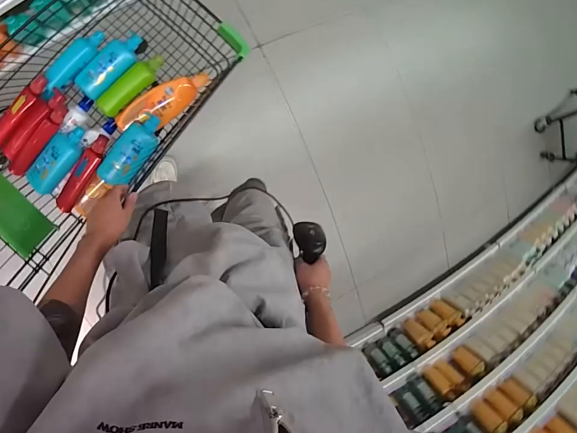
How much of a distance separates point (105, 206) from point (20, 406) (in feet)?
1.450

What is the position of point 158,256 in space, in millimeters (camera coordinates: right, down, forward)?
(-188, 58, 518)

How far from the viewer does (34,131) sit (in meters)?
0.756

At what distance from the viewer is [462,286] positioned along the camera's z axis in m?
1.835

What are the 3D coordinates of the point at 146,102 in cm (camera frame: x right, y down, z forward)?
(-35.1, -29.8, 87.8)

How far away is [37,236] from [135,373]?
685 millimetres

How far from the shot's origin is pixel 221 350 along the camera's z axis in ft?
1.121

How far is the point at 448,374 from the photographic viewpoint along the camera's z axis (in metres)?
1.470

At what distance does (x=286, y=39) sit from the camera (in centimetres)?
149.9

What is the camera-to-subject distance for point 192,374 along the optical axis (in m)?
0.297

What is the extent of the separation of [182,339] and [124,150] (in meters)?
0.659

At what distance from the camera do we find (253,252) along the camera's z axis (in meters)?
0.505

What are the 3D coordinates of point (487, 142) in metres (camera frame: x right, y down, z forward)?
(1.203, -0.428, 1.950)

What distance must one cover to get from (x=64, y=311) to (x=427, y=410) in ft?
4.980

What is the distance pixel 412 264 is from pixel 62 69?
5.890 feet

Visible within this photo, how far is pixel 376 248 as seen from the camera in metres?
1.832

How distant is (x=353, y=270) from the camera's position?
1819mm
